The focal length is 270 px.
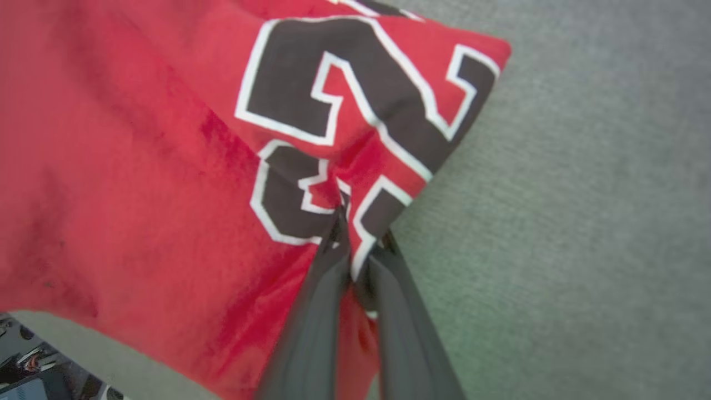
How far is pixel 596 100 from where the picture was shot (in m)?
0.101

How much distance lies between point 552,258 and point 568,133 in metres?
0.047

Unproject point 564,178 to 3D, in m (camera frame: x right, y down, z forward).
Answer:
(0.079, -0.007, 0.100)

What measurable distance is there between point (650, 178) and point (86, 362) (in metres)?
0.259

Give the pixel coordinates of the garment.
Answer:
(138, 166)

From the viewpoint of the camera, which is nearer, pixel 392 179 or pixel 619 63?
pixel 392 179

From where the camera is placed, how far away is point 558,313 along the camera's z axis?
0.326 feet

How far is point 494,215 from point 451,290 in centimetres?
3.3

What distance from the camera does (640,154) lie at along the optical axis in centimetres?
10.0

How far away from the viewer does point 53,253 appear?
0.123 metres

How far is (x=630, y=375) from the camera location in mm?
98

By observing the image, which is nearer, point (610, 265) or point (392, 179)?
point (392, 179)

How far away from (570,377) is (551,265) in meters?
0.045

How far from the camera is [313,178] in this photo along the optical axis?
0.094m

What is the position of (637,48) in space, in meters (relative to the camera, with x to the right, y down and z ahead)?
(0.115, -0.060, 0.103)

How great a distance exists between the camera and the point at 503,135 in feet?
0.334

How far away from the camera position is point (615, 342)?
0.098m

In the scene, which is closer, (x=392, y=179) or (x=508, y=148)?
(x=392, y=179)
